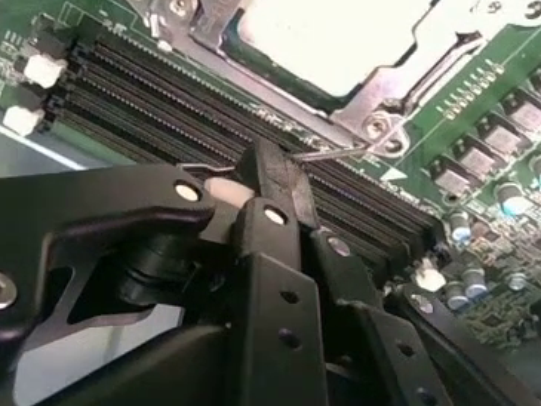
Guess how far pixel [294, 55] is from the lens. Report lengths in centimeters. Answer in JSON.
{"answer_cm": 16.8}
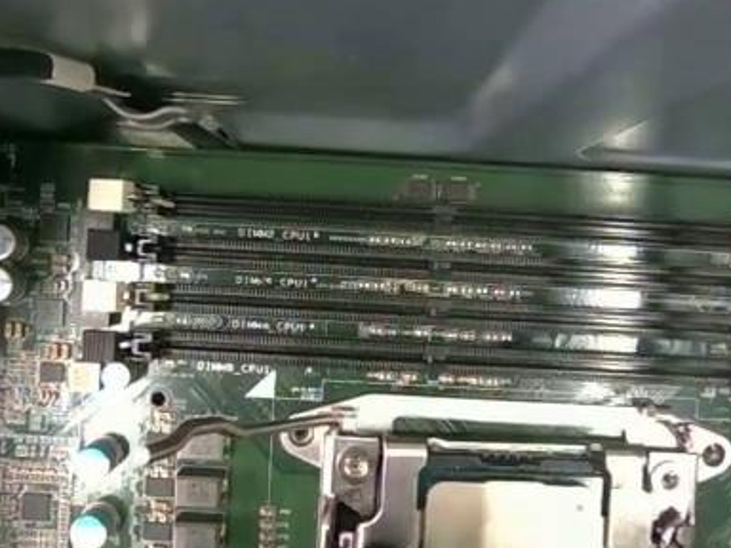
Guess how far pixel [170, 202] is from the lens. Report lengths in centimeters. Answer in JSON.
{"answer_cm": 16.3}
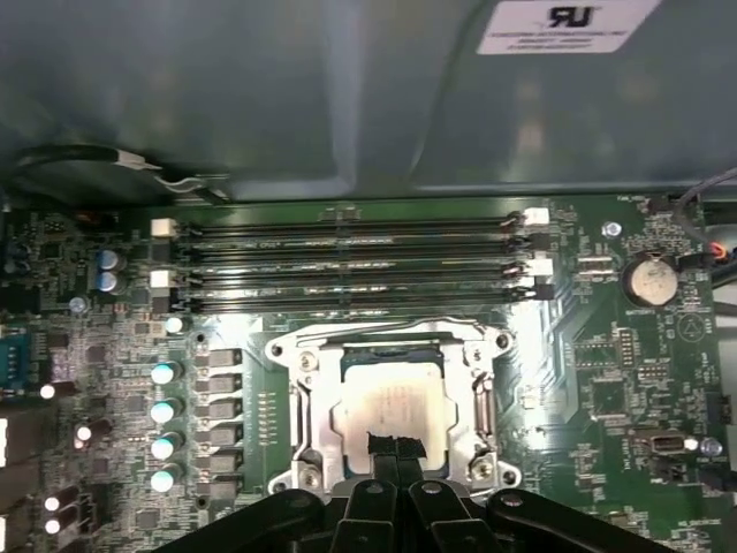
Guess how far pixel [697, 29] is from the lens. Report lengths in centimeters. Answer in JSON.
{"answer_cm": 9.1}
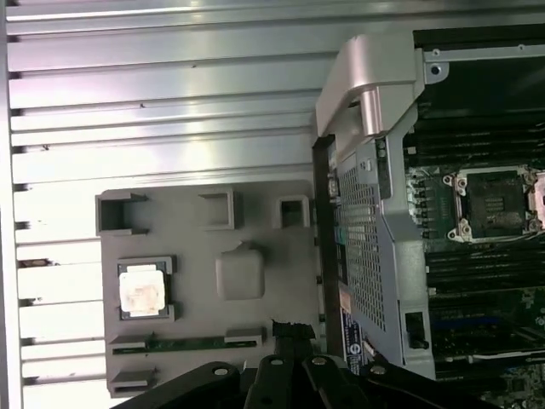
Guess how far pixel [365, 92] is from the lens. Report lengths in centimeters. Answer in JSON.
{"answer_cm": 19.7}
